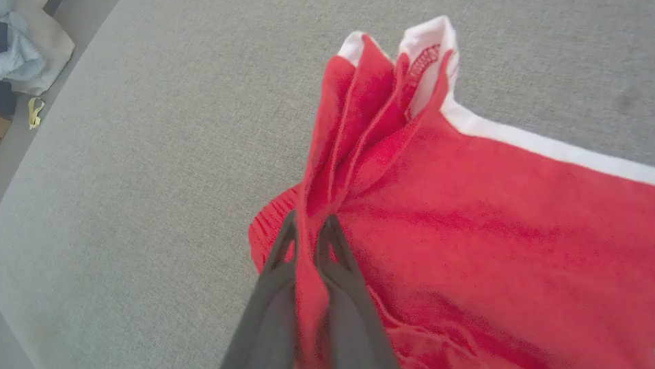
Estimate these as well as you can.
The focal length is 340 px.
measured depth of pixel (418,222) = 0.17 meters
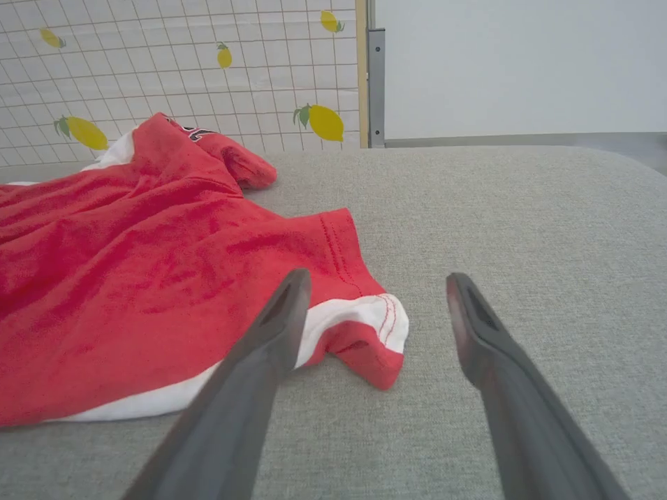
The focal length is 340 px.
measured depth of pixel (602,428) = 0.14 meters
